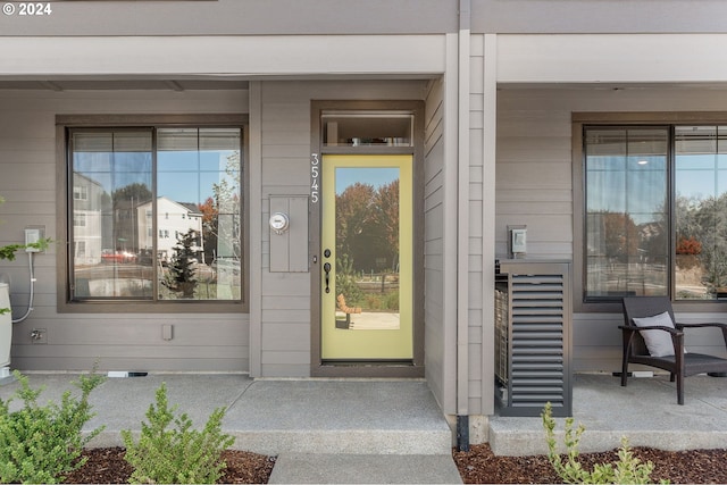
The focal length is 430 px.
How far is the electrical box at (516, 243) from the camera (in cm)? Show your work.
Edge pixels: (516, 225), (516, 258)
Real size: about 28.5 cm
Size in the image = 258 - 225 = 33 px
Distance = focal length * real size / size in the image = 430 * 28.5 / 33 = 371.4 cm
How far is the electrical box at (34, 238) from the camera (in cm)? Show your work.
Edge pixels: (34, 227), (34, 252)
Real size: about 22.5 cm
Size in the image = 252 - 227 = 25 px
Distance = focal length * real size / size in the image = 430 * 22.5 / 25 = 387.0 cm
